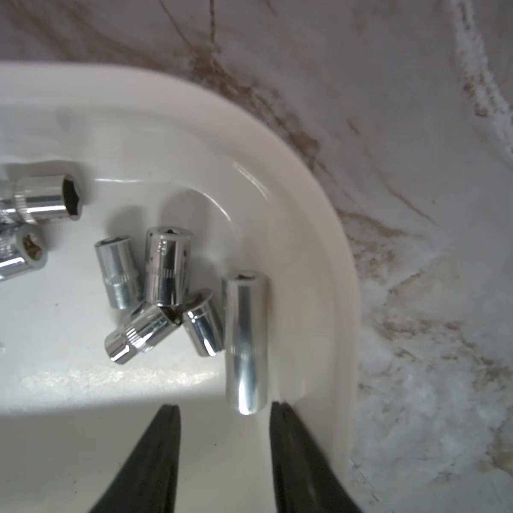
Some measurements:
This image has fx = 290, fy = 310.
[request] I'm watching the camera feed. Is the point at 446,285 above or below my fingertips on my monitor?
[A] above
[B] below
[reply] [A]
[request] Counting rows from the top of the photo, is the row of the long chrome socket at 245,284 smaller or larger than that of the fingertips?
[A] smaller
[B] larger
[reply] [A]
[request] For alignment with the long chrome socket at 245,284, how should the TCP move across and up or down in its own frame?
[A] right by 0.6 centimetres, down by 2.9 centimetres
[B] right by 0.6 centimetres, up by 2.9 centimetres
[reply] [B]
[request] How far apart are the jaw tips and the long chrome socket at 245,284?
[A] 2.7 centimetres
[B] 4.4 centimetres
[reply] [B]
